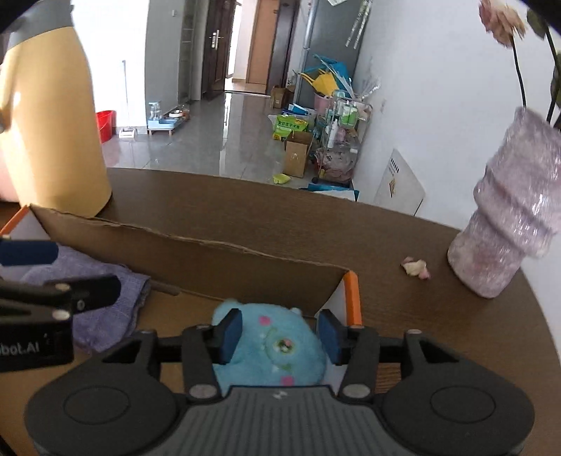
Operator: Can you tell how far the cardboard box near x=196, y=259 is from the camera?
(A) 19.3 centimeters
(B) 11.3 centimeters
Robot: A
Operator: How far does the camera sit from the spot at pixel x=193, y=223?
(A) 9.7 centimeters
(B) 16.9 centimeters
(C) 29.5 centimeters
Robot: C
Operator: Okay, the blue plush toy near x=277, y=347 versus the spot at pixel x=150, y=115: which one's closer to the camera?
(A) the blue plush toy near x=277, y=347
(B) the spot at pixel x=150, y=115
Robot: A
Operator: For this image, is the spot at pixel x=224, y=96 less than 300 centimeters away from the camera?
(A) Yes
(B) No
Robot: B
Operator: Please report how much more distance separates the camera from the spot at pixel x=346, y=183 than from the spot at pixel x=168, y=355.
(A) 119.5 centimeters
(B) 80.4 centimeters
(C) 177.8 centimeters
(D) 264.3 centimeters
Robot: C
